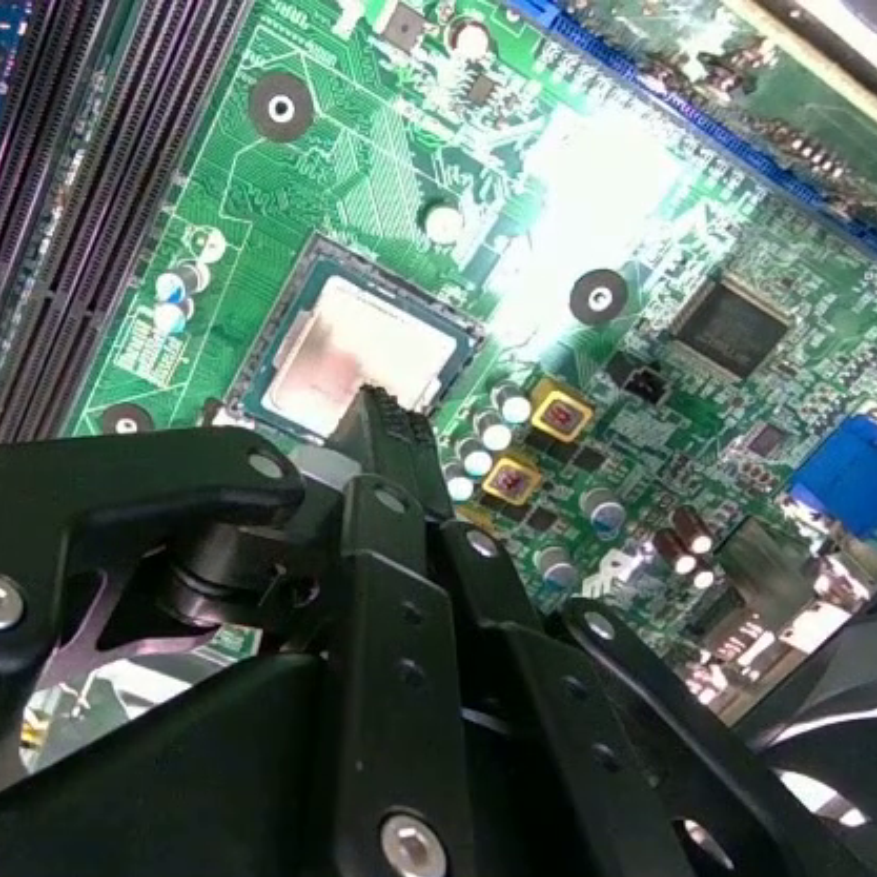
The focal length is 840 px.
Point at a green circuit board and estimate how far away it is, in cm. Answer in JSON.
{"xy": [566, 177], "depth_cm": 16.1}
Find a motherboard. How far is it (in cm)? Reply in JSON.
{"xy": [680, 303], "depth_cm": 17.4}
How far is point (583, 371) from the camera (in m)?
0.18
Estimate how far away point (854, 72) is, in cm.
9.1
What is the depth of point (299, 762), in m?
0.07
